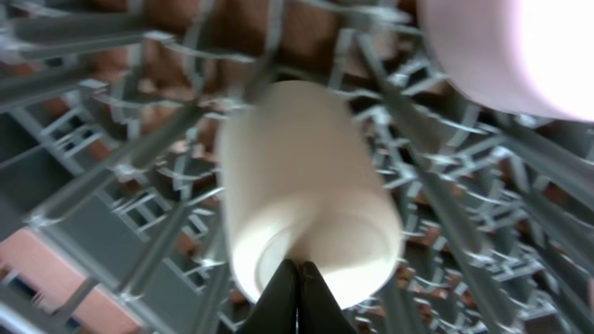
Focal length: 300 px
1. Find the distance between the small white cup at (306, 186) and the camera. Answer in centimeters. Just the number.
10.4
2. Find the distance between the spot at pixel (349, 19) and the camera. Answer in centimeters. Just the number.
15.9
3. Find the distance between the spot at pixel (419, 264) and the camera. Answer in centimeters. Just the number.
22.5
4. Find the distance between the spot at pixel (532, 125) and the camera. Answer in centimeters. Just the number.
17.6
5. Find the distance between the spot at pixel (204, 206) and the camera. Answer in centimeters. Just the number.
21.9
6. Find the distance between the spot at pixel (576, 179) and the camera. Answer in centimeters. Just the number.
12.8
